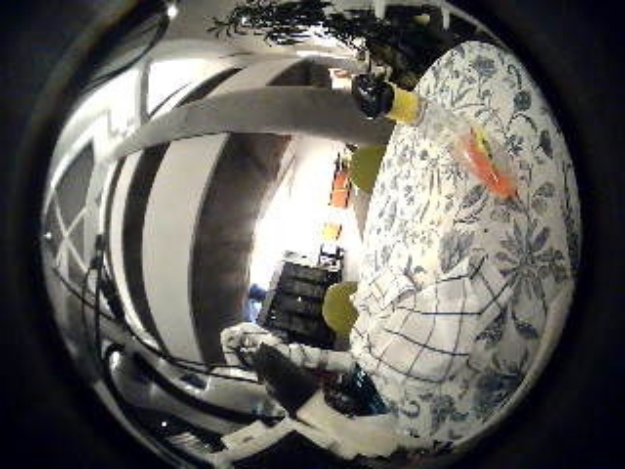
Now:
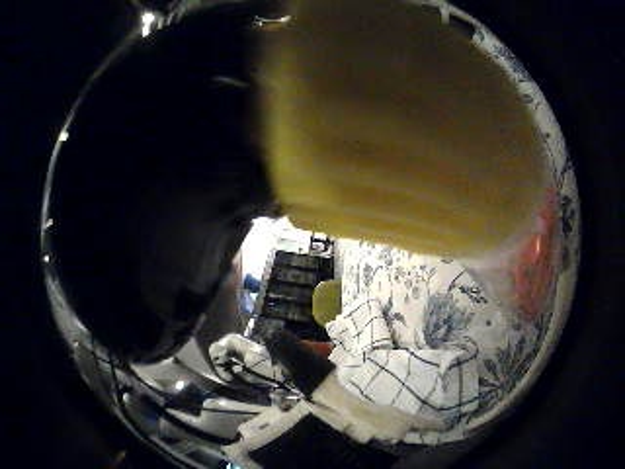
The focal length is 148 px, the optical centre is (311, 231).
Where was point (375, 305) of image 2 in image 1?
[396, 269]
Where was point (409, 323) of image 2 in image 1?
[428, 268]
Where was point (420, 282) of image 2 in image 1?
[432, 233]
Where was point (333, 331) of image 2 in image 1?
[358, 299]
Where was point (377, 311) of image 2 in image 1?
[399, 271]
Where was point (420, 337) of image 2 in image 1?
[439, 271]
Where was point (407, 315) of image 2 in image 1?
[425, 264]
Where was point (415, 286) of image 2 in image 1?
[428, 239]
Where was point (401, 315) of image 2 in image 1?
[420, 267]
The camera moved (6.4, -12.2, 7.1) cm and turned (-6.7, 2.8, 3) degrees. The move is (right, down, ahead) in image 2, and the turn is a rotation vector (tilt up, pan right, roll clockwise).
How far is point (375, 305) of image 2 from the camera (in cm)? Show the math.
Match in image 1: (396, 269)
Lens distortion: too large to triangulate
Depth by eye ≈ 29.3 cm
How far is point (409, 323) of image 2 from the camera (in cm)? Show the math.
Match in image 1: (428, 268)
Lens distortion: too large to triangulate
Depth by eye ≈ 19.6 cm
